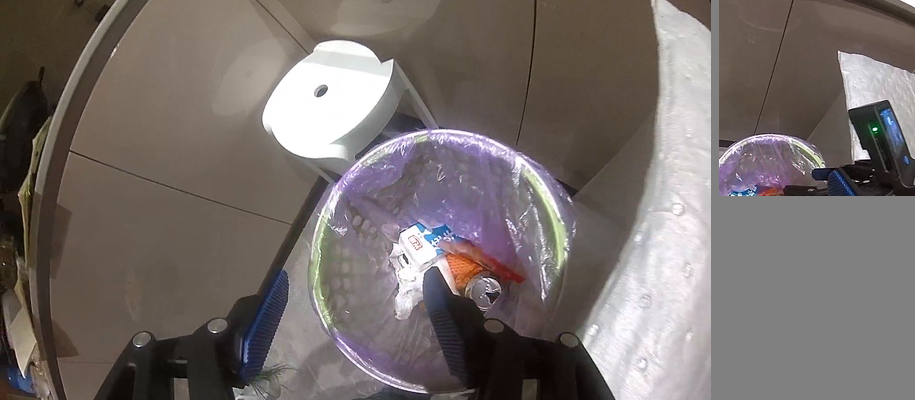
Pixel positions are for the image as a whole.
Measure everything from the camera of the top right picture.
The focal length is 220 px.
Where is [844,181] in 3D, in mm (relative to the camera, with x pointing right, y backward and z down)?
(16, -106, 41)

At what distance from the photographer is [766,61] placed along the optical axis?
0.565m

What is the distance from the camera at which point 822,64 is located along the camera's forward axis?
1.997 ft

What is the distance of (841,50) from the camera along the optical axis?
57.6 cm

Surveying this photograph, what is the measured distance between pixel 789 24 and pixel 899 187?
0.414 m

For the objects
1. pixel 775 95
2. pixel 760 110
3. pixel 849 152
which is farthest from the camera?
pixel 760 110

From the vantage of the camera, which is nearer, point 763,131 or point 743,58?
point 743,58

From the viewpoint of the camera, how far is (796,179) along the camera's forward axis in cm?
48.8

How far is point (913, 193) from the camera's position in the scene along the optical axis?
0.572ft

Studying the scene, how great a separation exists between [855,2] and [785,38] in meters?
0.192

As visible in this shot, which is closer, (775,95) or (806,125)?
(775,95)

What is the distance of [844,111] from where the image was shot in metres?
0.497

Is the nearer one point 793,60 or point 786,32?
point 786,32

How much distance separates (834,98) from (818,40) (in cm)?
25.4

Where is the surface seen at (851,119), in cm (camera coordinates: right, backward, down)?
(3.4, -21.2, 2.0)

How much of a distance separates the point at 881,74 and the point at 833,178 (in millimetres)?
427

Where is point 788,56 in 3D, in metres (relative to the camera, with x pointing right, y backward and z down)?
(-0.072, -0.563, -0.109)

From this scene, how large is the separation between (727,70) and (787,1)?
261 mm

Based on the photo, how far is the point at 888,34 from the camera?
551mm

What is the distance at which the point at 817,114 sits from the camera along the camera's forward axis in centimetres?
81.0

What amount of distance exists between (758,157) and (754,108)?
0.292 meters

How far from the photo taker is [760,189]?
58.1 centimetres

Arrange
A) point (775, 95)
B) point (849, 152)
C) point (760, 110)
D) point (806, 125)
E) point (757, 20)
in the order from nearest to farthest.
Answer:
1. point (849, 152)
2. point (757, 20)
3. point (775, 95)
4. point (760, 110)
5. point (806, 125)
